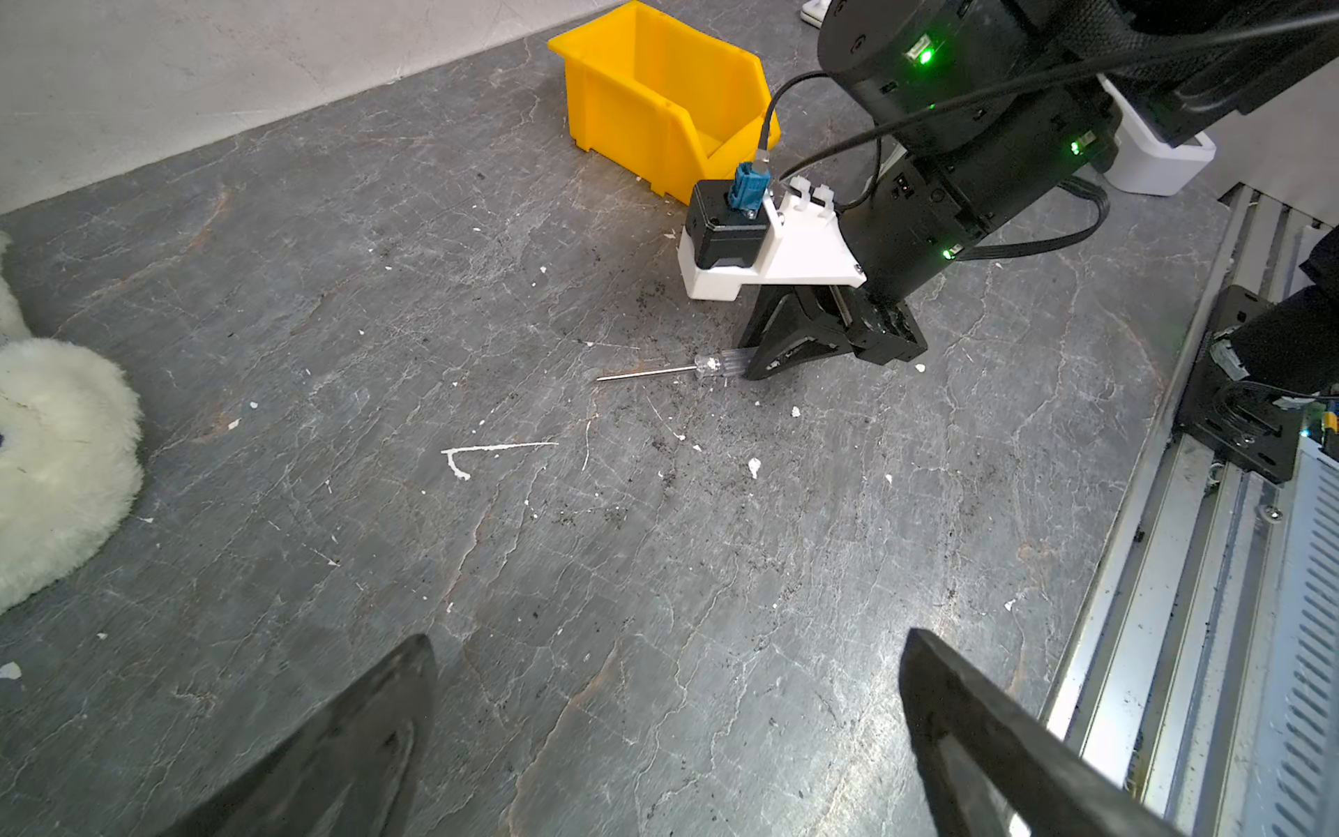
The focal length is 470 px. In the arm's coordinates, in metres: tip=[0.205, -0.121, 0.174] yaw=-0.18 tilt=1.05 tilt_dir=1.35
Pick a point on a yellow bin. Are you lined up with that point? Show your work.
Yellow bin: pixel (622, 109)
Spot straight below the gripper: (644, 706)
Offset right in the image ≈ -0.031 m
Offset up in the image ≈ 0.402 m
Image right, in the arm's axes = (cos(yaw), sin(yaw)) = (cos(-0.18), sin(-0.18)) = (0.984, -0.179)
Image up, in the arm's axes = (-sin(yaw), cos(yaw)) = (0.179, 0.984)
Move = offset right × image right + offset up × image up = -0.031 × (0.984, -0.179) + 0.402 × (0.179, 0.984) = (0.041, 0.401) m
New position = tip + move = (0.205, -0.121) + (0.041, 0.401) = (0.246, 0.280) m
Length of the move = √(0.041² + 0.401²) = 0.403 m
Lined up (within 0.02 m)? 0.403 ≥ 0.02, so no
